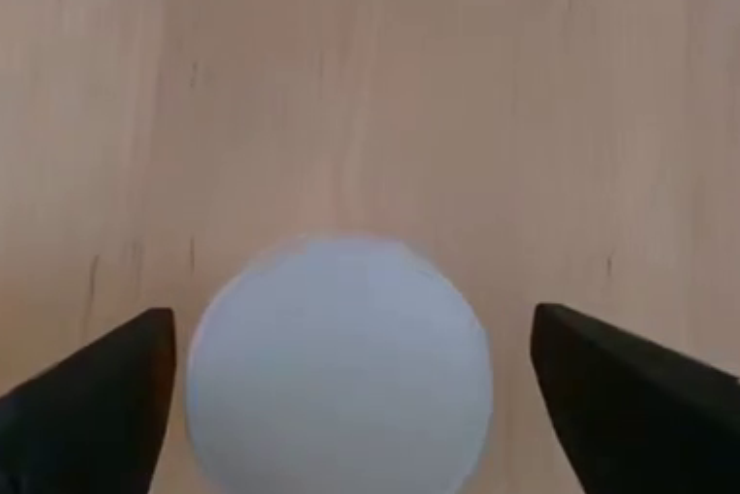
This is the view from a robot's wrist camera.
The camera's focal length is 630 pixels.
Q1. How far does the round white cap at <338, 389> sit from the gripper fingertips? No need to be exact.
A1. 1 inch

